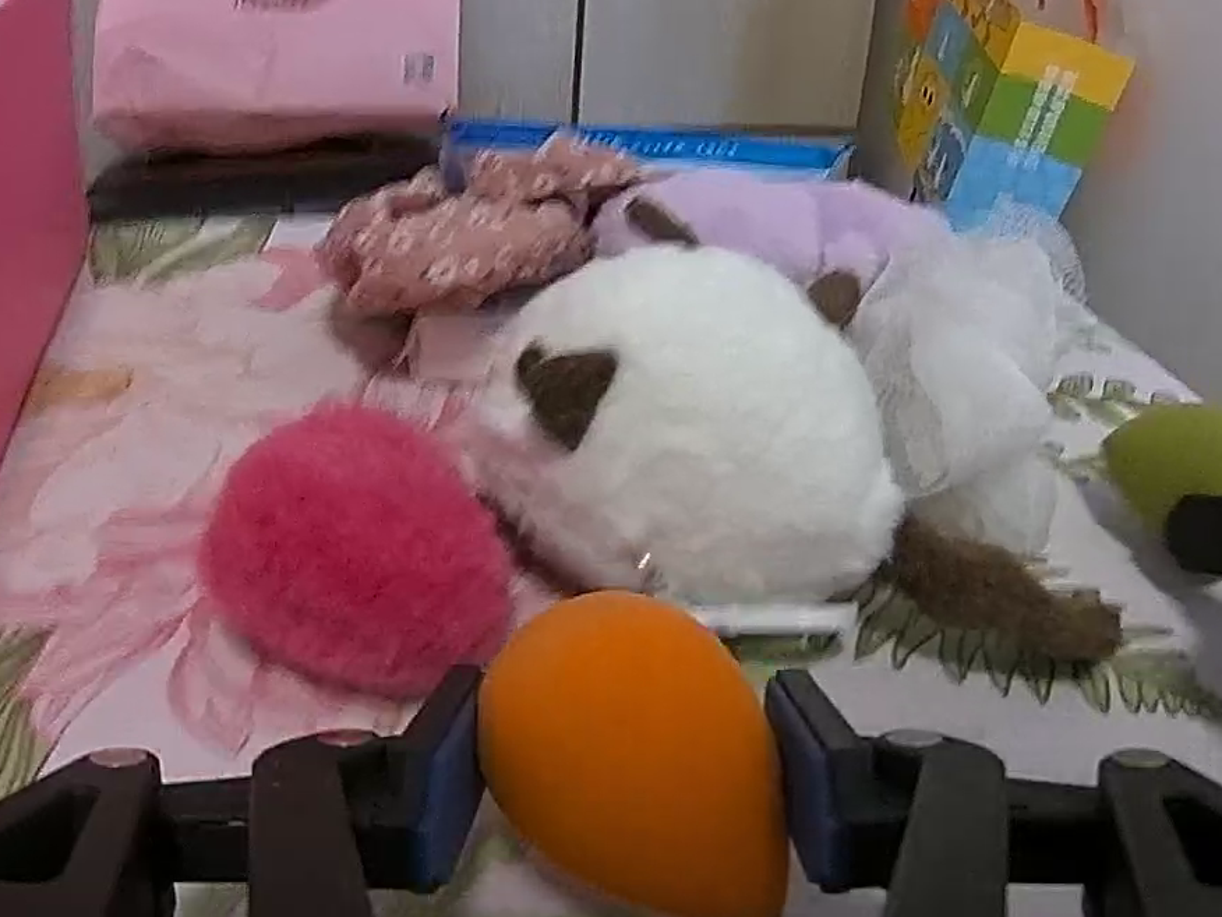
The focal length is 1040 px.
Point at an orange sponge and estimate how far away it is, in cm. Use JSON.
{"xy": [625, 736], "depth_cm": 12.4}
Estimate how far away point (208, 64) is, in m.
0.767
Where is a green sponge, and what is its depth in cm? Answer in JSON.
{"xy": [1176, 452], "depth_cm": 23.3}
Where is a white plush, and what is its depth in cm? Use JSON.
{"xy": [727, 472], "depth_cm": 18.6}
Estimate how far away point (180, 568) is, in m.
0.212
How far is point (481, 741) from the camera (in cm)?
13.2
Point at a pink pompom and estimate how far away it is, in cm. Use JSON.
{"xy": [355, 560], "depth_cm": 17.4}
